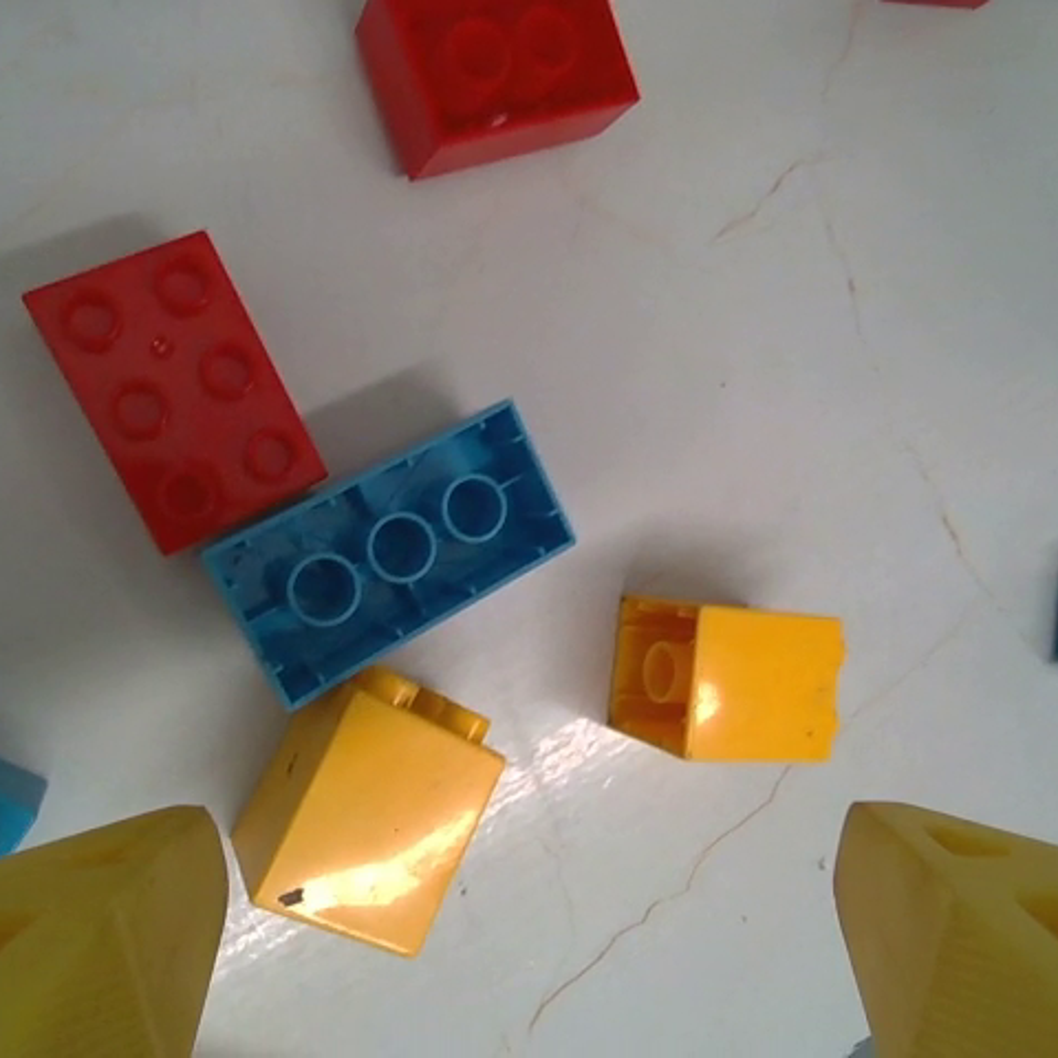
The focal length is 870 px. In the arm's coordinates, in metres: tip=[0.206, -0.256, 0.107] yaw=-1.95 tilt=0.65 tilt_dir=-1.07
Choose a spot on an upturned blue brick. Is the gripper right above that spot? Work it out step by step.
Upturned blue brick: at (386, 549)
Spot straight below the gripper: (378, 746)
Offset right in the image ≈ 0.005 m
Offset up in the image ≈ 0.033 m
Image right, in the arm's axes = (cos(yaw), sin(yaw)) = (cos(-1.95), sin(-1.95)) = (-0.370, -0.929)
Image up, in the arm's axes = (-sin(yaw), cos(yaw)) = (0.929, -0.370)
Move = offset right * image right + offset up * image up = 0.005 * (-0.370, -0.929) + 0.033 * (0.929, -0.370) = (0.029, -0.017) m
New position = tip + move = (0.206, -0.256) + (0.029, -0.017) = (0.235, -0.273) m
Length of the move = sqrt(0.029^2 + (-0.017)^2) = 0.034 m
Lined up (within 0.02 m)? 0.034 >= 0.02, so no
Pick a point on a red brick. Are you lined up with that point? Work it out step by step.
Red brick: at (173, 391)
Spot straight below the gripper: (378, 746)
Offset right in the image ≈ -0.032 m
Offset up in the image ≈ 0.061 m
Image right, in the arm's axes = (cos(yaw), sin(yaw)) = (cos(-1.95), sin(-1.95)) = (-0.370, -0.929)
Image up, in the arm's axes = (-sin(yaw), cos(yaw)) = (0.929, -0.370)
Move = offset right * image right + offset up * image up = -0.032 * (-0.370, -0.929) + 0.061 * (0.929, -0.370) = (0.069, 0.007) m
New position = tip + move = (0.206, -0.256) + (0.069, 0.007) = (0.275, -0.249) m
Length of the move = sqrt(0.069^2 + 0.007^2) = 0.069 m
Lined up (within 0.02 m)? 0.069 >= 0.02, so no
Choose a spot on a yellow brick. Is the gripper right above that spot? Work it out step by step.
Yellow brick: at (364, 814)
Spot straight below the gripper: (378, 746)
Offset right in the image ≈ -0.003 m
Offset up in the image ≈ -0.012 m
Image right, in the arm's axes = (cos(yaw), sin(yaw)) = (cos(-1.95), sin(-1.95)) = (-0.370, -0.929)
Image up, in the arm's axes = (-sin(yaw), cos(yaw)) = (0.929, -0.370)
Move = offset right * image right + offset up * image up = -0.003 * (-0.370, -0.929) + (-0.012) * (0.929, -0.370) = (-0.010, 0.007) m
New position = tip + move = (0.206, -0.256) + (-0.010, 0.007) = (0.196, -0.249) m
Length of the move = sqrt((-0.010)^2 + 0.007^2) = 0.012 m
Lined up (within 0.02 m)? 0.012 < 0.02, so yes
